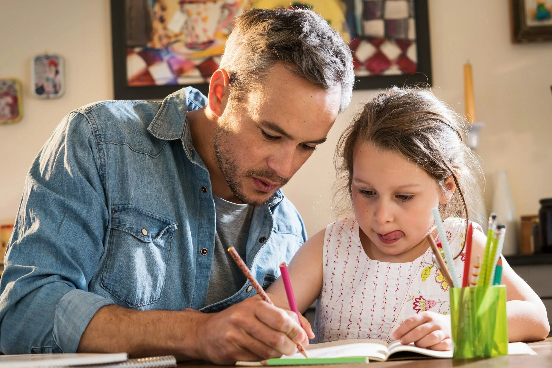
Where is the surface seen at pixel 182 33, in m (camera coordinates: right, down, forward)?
(-0.45, -0.72, 2.61)

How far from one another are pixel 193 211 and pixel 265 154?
23 centimetres

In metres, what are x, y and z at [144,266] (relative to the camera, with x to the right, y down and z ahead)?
(-0.28, 0.17, 1.15)

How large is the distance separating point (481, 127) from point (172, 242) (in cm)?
173

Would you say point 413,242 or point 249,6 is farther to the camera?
point 249,6

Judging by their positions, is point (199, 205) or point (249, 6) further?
point (249, 6)

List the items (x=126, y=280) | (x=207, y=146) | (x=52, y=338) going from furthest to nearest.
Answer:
(x=207, y=146), (x=126, y=280), (x=52, y=338)

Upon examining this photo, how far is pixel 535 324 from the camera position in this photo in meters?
0.95

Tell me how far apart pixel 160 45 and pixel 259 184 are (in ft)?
5.28

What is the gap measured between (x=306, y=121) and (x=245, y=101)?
16 centimetres

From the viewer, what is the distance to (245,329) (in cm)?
79

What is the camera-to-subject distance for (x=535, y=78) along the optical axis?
2.53 m

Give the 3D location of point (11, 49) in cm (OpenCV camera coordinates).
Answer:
(-131, -67, 271)

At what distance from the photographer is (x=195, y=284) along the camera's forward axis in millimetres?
1240

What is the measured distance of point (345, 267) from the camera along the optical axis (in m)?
1.26

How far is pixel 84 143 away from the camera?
1149 millimetres

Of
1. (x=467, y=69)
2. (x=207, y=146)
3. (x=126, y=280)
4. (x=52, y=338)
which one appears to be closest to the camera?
(x=52, y=338)

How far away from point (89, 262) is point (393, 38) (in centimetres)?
193

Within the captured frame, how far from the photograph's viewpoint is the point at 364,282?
1212mm

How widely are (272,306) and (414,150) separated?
52 centimetres

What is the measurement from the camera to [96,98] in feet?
8.70

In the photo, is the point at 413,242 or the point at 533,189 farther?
the point at 533,189

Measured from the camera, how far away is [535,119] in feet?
8.22
